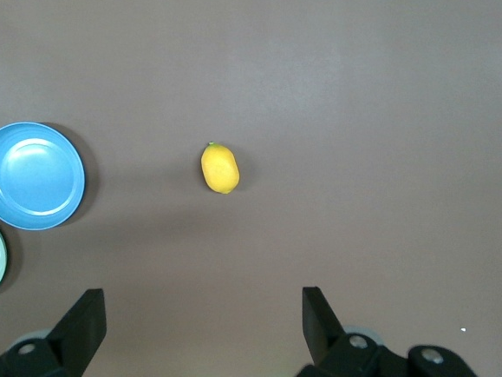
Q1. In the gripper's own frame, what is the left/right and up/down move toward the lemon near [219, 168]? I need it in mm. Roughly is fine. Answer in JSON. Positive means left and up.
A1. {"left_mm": -3, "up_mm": 16}

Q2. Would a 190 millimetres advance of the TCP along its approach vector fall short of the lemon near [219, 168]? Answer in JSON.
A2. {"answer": true}

